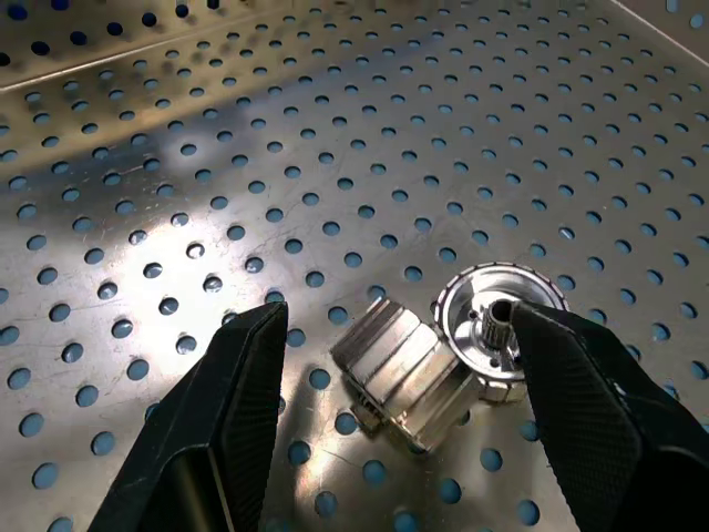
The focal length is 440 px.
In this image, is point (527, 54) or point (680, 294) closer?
point (680, 294)

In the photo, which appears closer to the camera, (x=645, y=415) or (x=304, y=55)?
(x=645, y=415)

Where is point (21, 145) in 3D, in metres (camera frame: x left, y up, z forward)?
(0.125, 0.048, 0.161)

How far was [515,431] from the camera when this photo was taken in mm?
124

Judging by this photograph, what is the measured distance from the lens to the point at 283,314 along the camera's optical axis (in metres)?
0.10

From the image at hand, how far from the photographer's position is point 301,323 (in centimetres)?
13.6

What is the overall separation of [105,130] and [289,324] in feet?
0.36

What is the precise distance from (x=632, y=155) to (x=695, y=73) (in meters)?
0.07

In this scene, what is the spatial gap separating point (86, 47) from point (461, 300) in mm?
187

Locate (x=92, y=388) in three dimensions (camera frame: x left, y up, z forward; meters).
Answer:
(0.074, -0.033, 0.123)

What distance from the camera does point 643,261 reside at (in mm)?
153

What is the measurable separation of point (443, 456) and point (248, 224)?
0.317 feet

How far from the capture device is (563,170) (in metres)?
0.17

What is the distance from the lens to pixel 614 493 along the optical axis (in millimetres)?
64

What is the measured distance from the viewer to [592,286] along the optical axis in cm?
14.7

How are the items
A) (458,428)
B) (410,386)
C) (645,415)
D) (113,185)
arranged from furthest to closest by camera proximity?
(113,185)
(458,428)
(410,386)
(645,415)

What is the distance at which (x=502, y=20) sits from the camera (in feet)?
0.71

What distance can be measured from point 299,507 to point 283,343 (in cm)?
4.7

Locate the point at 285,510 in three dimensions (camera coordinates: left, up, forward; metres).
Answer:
(0.017, -0.062, 0.112)

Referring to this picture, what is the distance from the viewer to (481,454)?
0.12 m

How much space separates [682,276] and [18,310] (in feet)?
0.72

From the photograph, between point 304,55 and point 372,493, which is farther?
point 304,55

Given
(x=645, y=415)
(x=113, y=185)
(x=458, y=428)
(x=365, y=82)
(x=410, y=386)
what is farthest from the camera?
(x=365, y=82)
